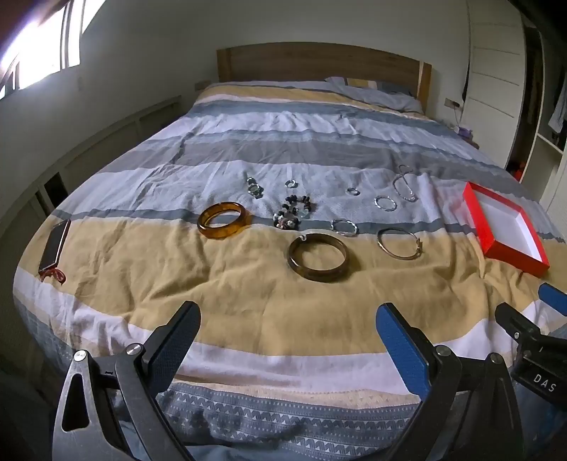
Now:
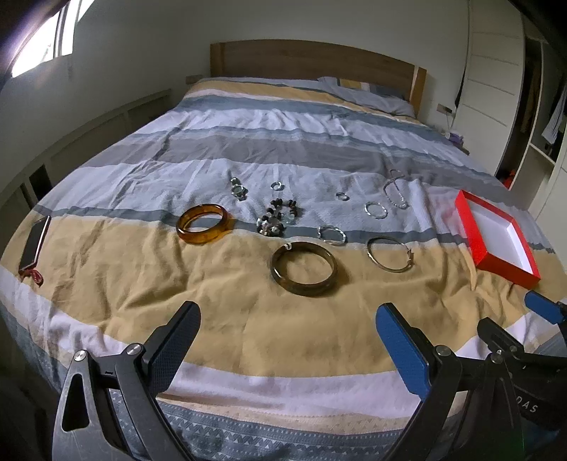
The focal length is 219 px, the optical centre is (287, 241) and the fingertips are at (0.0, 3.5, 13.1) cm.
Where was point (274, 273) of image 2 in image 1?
[291, 262]
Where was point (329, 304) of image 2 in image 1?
[342, 288]
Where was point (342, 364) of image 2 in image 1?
[354, 343]
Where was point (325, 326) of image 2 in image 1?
[338, 308]
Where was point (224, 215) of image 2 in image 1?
[242, 211]
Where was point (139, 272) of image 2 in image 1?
[163, 266]
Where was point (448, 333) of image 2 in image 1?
[457, 317]
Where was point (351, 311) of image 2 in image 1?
[362, 295]
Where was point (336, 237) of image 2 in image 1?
[348, 229]
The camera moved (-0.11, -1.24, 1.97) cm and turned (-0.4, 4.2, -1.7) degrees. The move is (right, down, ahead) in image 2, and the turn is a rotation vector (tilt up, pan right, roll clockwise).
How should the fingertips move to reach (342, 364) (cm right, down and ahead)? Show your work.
Match in image 1: (354, 343)
Lens distortion: too large to triangulate
Depth by eye ≈ 16.3 cm
Right of the camera ≈ 4.7 cm
Down from the camera ≈ 10.5 cm
Offset = (right, down, depth) − fingertips = (4.7, 10.5, 16.3) − (0.0, 3.5, 13.1) = (4.7, 7.0, 3.2) cm
Between the fingers? no
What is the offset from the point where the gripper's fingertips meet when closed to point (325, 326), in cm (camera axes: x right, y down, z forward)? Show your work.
Match in image 1: (338, 308)
Lens distortion: too large to triangulate
Depth by eye ≈ 18.7 cm
Right of the camera ≈ 3.5 cm
Down from the camera ≈ 7.7 cm
Offset = (right, down, depth) − fingertips = (3.5, 7.7, 18.7) − (0.0, 3.5, 13.1) = (3.5, 4.2, 5.6) cm
Between the fingers? no
